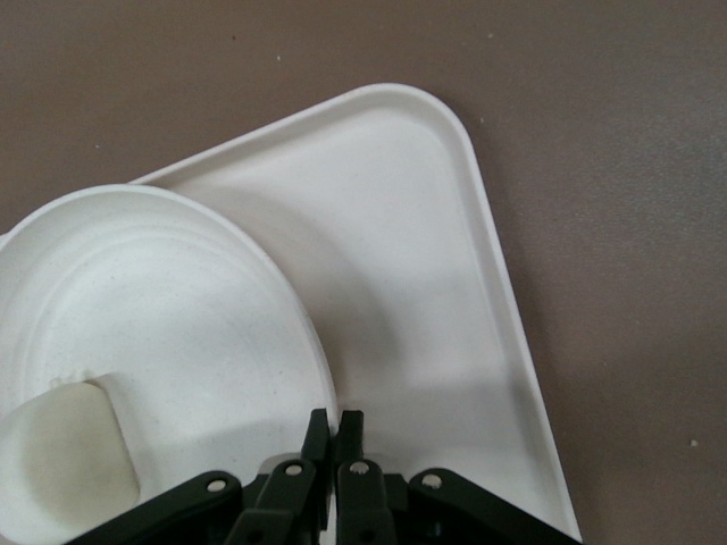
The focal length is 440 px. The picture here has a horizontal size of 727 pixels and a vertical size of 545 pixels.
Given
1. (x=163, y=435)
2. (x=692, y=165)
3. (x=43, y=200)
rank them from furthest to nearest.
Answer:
(x=43, y=200), (x=163, y=435), (x=692, y=165)

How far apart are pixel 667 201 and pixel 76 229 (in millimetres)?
221

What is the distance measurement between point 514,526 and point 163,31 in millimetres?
226

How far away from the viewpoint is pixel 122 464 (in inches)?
7.38

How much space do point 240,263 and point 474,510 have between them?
0.118 m

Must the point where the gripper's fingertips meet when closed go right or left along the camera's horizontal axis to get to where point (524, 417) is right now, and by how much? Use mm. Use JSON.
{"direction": "right", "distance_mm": 67}

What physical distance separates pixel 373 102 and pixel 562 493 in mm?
155

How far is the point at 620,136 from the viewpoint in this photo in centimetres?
14.7

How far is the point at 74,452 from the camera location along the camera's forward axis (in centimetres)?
17.4

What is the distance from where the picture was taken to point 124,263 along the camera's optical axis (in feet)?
0.601

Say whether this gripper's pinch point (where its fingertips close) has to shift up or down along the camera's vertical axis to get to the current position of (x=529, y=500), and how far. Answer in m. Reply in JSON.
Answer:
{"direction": "down", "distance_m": 0.020}

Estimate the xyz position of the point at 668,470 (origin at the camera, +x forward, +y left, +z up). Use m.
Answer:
(0.146, -0.102, -0.066)

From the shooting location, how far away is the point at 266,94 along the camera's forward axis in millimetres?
181

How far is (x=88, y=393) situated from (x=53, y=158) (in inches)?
4.54

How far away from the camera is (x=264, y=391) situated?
174mm

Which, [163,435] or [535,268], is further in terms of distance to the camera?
[163,435]

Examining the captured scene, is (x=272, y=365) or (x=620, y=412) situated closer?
(x=620, y=412)

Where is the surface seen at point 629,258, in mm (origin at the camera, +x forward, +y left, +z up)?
(147, -89, 5)

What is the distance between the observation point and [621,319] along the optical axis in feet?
0.487

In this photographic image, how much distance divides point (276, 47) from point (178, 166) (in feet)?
0.207

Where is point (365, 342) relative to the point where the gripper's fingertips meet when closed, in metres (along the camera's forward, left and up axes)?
(0.005, -0.010, 0.034)

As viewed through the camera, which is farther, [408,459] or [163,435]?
[163,435]

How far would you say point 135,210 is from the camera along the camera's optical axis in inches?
6.78

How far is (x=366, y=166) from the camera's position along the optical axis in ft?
0.543

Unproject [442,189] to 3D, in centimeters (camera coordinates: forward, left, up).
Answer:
(15.8, -2.7, 3.1)

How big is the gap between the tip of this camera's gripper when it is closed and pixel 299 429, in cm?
1.7

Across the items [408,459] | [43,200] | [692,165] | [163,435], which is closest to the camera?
[692,165]
